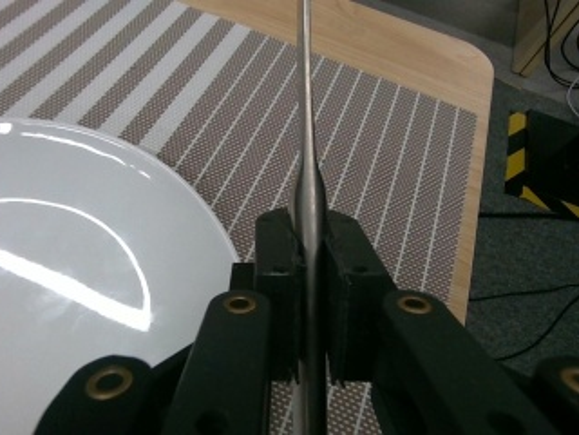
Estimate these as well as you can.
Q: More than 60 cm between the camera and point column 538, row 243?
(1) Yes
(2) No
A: (1)
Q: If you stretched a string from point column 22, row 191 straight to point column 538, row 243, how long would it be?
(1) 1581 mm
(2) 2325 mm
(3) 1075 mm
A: (3)
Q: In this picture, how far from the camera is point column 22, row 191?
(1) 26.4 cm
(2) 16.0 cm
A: (2)
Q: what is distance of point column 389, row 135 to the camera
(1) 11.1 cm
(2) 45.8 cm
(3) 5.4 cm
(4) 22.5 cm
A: (4)
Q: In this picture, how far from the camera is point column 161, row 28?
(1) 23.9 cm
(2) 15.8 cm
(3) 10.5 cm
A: (1)
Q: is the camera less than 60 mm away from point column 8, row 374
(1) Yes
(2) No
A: (2)
